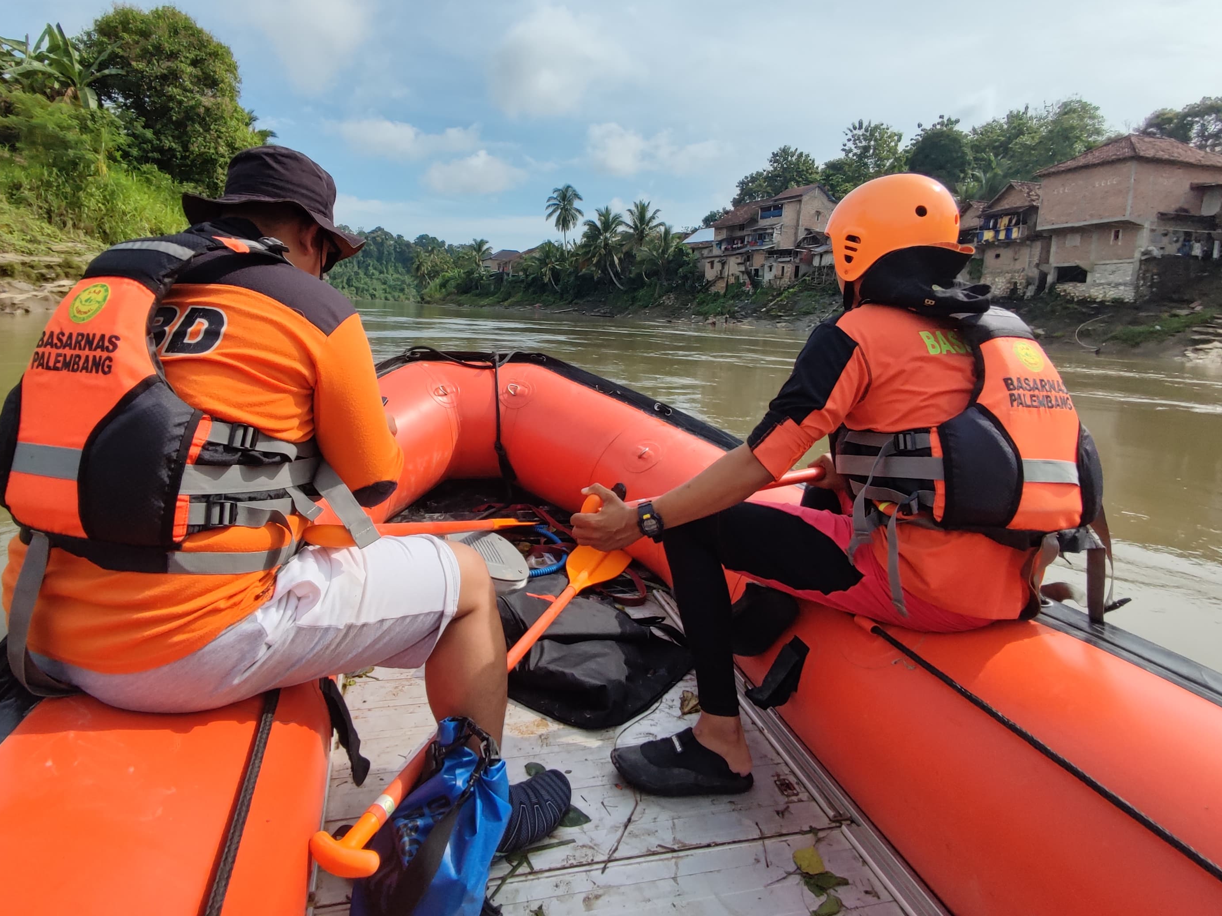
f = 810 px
Input: Along the viewing direction, how far away is the man wearing bucket hat at column 312, row 598 (meters)? Just the number.
Output: 1.3
Input: Find out if the person wearing orange helmet at column 889, row 482 is farther than 0.68 m from the camera
True or false?
Output: True
Input: What is the depth value of pixel column 71, row 341 (meters)? Just the number.
Output: 1.2
Input: What distance is there between the person wearing orange helmet at column 889, row 482 and the man wearing bucket hat at column 312, row 598 (meters)? Just the number.
Output: 1.1
